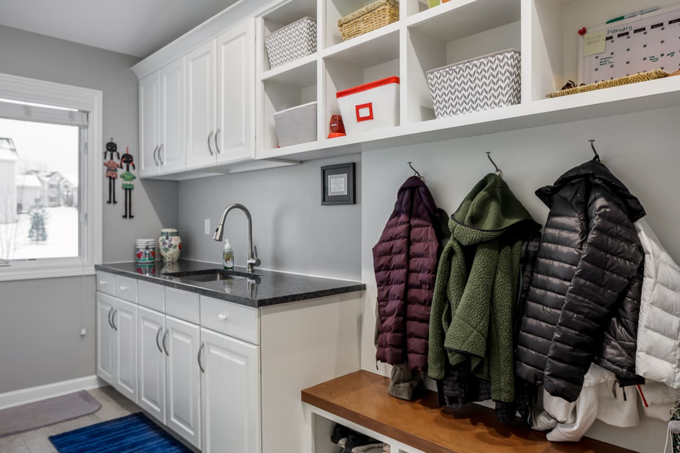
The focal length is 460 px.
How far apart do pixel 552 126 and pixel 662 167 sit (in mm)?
359

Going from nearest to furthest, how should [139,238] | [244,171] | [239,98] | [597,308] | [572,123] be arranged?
[597,308] → [572,123] → [239,98] → [244,171] → [139,238]

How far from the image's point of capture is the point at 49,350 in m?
3.20

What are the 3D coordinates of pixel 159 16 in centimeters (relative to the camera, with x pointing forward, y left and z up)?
(295, 115, 134)

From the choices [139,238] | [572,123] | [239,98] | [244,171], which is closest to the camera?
[572,123]

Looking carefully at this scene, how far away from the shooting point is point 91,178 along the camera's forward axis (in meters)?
3.36

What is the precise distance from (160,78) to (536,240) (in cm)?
280

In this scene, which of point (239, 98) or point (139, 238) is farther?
point (139, 238)

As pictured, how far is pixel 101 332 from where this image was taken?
10.8 ft

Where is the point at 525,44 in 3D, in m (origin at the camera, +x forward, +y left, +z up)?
(1.42, -0.57, 0.56)

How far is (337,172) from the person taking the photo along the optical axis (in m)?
2.39

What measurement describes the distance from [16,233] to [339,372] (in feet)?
8.06

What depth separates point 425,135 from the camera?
5.83 feet

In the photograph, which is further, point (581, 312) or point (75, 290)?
point (75, 290)

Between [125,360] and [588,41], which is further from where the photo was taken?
[125,360]

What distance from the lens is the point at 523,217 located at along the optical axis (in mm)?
1562

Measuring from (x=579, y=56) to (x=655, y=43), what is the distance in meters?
0.22

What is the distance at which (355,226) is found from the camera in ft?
7.61

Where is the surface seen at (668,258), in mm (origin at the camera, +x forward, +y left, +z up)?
(1302, -922, -91)

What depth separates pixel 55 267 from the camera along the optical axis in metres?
3.22

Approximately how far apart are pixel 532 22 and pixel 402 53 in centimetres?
49

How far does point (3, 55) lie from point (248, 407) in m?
2.81

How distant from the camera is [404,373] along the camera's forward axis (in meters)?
1.90
